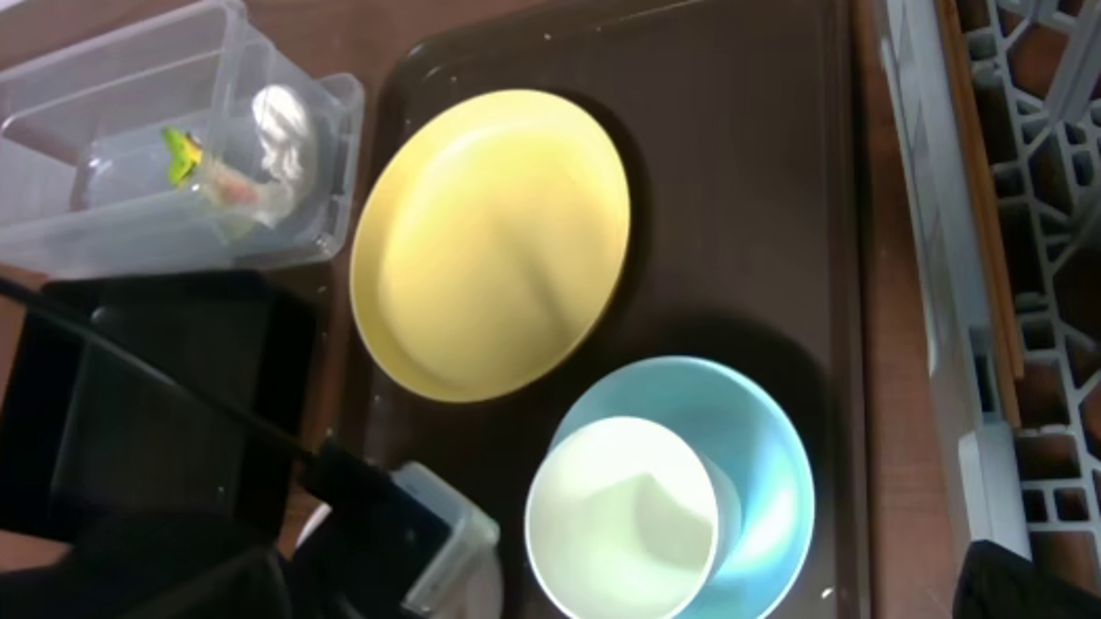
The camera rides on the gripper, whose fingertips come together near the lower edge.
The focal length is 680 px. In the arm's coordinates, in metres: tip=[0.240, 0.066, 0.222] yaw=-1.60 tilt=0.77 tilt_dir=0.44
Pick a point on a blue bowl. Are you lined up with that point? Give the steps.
Blue bowl: at (771, 486)
Going straight down, the gripper lands at: (802, 557)
Offset right in the image ≈ -0.018 m
Offset up in the image ≈ 0.029 m
Image right, in the arm's axes = (cos(yaw), sin(yaw)) = (cos(-1.60), sin(-1.60)) = (-0.029, -1.000)
Image up, in the arm's axes = (-sin(yaw), cos(yaw)) = (1.000, -0.029)
Move = offset right × image right + offset up × image up = -0.018 × (-0.029, -1.000) + 0.029 × (1.000, -0.029) = (0.030, 0.017) m
New position = tip + move = (0.240, 0.066) + (0.030, 0.017) = (0.270, 0.083) m
Length of the move = √(0.030² + 0.017²) = 0.034 m
Lined up (within 0.02 m)? 0.034 ≥ 0.02, so no
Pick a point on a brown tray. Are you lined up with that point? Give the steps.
Brown tray: at (781, 172)
Going straight down, the gripper lands at: (802, 557)
Offset right in the image ≈ -0.005 m
Offset up in the image ≈ 0.184 m
Image right, in the arm's axes = (cos(yaw), sin(yaw)) = (cos(-1.60), sin(-1.60)) = (-0.029, -1.000)
Image up, in the arm's axes = (-sin(yaw), cos(yaw)) = (1.000, -0.029)
Move = offset right × image right + offset up × image up = -0.005 × (-0.029, -1.000) + 0.184 × (1.000, -0.029) = (0.184, 0.000) m
New position = tip + move = (0.240, 0.066) + (0.184, 0.000) = (0.424, 0.066) m
Length of the move = √(0.184² + 0.000²) = 0.184 m
Lined up (within 0.02 m)? 0.184 ≥ 0.02, so no
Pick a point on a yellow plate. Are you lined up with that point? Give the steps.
Yellow plate: at (492, 245)
Going straight down, the gripper lands at: (802, 557)
Offset right in the image ≈ -0.173 m
Offset up in the image ≈ 0.171 m
Image right, in the arm's axes = (cos(yaw), sin(yaw)) = (cos(-1.60), sin(-1.60)) = (-0.029, -1.000)
Image up, in the arm's axes = (-sin(yaw), cos(yaw)) = (1.000, -0.029)
Move = offset right × image right + offset up × image up = -0.173 × (-0.029, -1.000) + 0.171 × (1.000, -0.029) = (0.176, 0.168) m
New position = tip + move = (0.240, 0.066) + (0.176, 0.168) = (0.416, 0.234) m
Length of the move = √(0.176² + 0.168²) = 0.243 m
Lined up (within 0.02 m)? 0.243 ≥ 0.02, so no
